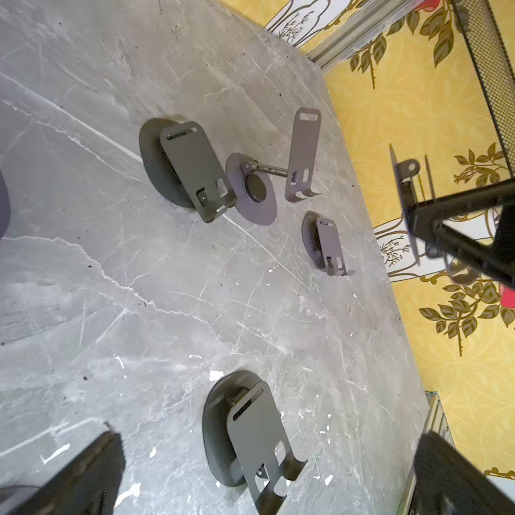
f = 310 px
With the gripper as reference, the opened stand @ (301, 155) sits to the right.
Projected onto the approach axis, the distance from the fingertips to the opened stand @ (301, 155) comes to 10.7 inches.
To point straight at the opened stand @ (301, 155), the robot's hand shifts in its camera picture up.
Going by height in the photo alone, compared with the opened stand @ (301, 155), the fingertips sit lower.
